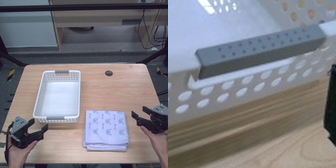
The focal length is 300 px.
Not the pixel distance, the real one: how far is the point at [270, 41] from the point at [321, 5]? I get 11.2 cm.
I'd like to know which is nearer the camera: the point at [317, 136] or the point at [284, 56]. The point at [284, 56].
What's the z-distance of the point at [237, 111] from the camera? Approximately 23.2 cm.
